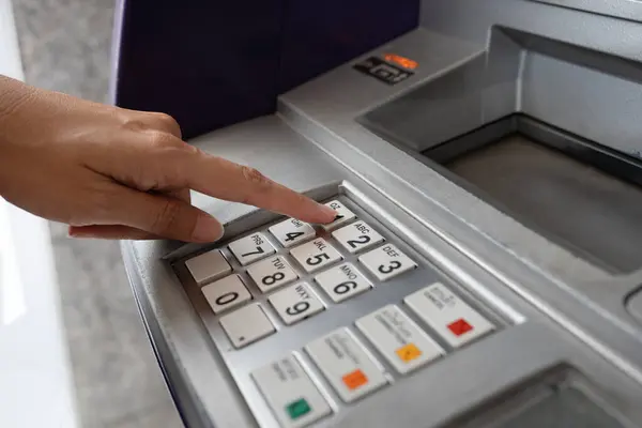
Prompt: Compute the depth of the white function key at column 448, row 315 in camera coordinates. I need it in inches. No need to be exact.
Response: 13 in

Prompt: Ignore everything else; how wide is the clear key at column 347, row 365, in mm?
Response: 17 mm

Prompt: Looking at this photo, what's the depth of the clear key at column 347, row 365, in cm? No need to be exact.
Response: 33 cm

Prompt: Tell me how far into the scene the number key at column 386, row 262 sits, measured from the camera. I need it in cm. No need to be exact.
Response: 37 cm

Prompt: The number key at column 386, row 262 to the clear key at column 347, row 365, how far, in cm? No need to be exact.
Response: 6 cm

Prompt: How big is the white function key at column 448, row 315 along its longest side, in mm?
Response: 29 mm

